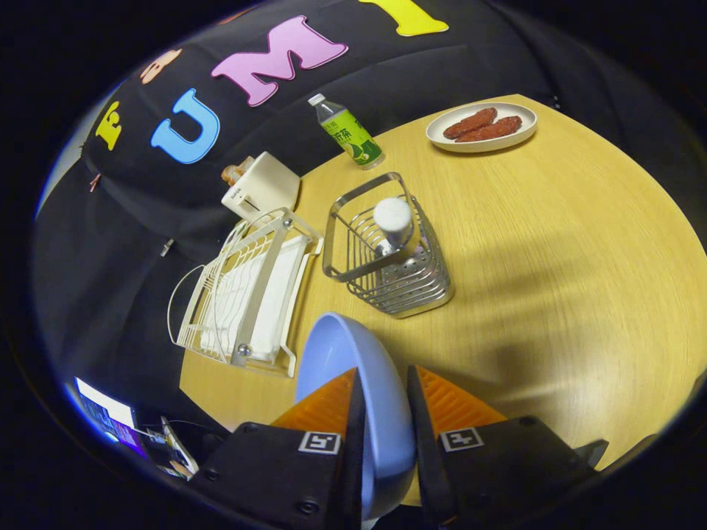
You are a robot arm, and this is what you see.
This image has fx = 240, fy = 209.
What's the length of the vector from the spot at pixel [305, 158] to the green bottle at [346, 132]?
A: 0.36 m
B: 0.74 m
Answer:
A: 0.36 m
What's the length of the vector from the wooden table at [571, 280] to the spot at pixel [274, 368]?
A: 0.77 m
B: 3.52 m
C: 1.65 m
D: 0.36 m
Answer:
D: 0.36 m
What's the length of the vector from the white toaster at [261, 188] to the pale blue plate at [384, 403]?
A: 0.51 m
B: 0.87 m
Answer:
A: 0.51 m
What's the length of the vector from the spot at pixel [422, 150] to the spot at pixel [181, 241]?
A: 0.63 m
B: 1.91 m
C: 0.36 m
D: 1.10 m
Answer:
D: 1.10 m
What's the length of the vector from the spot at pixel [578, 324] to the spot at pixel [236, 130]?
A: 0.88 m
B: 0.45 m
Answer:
A: 0.88 m
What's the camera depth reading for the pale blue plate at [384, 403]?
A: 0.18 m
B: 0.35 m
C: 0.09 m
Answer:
C: 0.09 m
